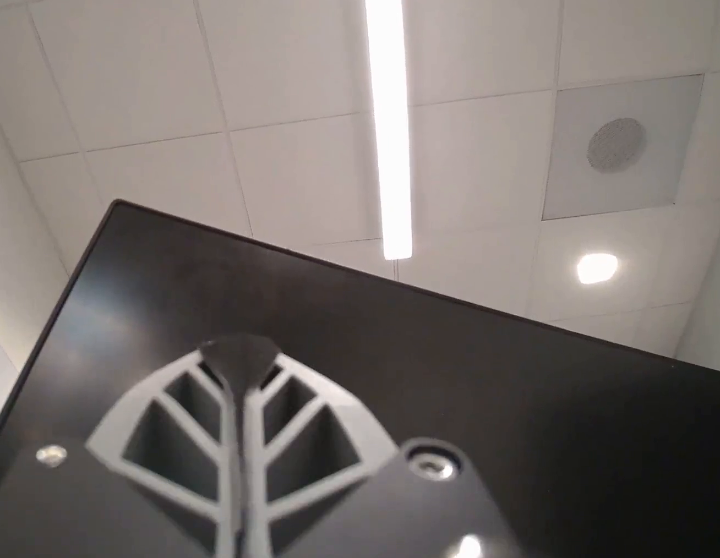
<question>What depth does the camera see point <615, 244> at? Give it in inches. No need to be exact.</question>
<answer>98</answer>
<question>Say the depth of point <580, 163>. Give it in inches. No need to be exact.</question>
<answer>86</answer>
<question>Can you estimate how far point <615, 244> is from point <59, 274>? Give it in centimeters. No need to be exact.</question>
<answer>249</answer>
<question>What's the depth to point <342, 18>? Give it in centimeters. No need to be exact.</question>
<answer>171</answer>
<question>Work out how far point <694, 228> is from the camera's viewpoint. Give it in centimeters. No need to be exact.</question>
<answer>247</answer>
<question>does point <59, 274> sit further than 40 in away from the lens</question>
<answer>yes</answer>
